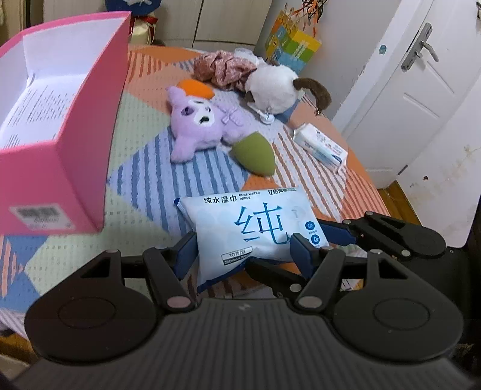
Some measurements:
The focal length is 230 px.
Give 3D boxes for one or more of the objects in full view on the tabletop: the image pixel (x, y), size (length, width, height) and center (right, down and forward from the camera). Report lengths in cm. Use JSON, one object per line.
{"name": "green plush toy", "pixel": [254, 152], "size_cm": [5.3, 3.1, 2.9], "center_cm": [1.6, -4.3, 24.8]}

